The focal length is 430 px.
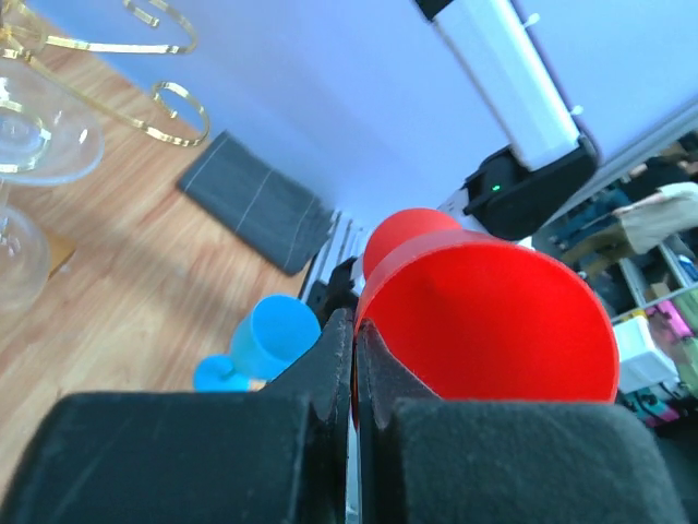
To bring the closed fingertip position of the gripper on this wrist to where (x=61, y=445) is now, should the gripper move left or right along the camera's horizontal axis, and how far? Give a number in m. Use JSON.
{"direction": "left", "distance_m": 0.021}

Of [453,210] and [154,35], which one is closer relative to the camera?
[453,210]

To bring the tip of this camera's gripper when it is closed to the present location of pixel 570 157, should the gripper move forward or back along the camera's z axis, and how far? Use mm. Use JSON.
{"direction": "forward", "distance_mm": 249}

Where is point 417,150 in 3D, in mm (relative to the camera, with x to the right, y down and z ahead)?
(114, -216, 793)

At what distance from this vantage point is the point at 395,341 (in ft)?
0.566

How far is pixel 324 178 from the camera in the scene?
0.873 meters

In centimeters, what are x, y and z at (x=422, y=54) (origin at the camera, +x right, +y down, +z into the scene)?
(10.7, -34.0, 67.9)

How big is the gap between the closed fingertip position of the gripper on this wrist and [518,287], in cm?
6.3

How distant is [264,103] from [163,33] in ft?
0.658

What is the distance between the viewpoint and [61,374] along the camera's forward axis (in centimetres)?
44.4

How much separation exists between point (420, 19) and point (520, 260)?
62.1cm

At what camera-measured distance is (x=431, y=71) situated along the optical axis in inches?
27.32

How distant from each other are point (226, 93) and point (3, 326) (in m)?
0.530

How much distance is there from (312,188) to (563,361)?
30.88 inches

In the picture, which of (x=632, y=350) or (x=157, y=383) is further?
(x=632, y=350)

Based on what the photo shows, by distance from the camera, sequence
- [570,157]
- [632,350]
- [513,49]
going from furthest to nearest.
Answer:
[632,350] → [570,157] → [513,49]

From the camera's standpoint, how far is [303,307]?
484 millimetres

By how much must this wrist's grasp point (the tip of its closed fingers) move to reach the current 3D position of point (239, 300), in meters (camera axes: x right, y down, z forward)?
(-0.174, 0.034, 0.489)

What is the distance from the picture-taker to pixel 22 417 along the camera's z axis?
406 millimetres

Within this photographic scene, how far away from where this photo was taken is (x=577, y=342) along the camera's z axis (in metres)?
0.148

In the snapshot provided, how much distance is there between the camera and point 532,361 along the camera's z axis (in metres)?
0.158

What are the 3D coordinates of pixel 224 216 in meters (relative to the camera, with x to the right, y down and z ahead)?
(-0.213, -0.080, 0.690)

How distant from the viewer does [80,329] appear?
47.9 cm

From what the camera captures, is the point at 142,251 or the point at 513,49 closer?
the point at 513,49

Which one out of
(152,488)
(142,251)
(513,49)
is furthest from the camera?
(142,251)

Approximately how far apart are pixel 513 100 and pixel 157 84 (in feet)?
2.087

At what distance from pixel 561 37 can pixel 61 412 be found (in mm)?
769
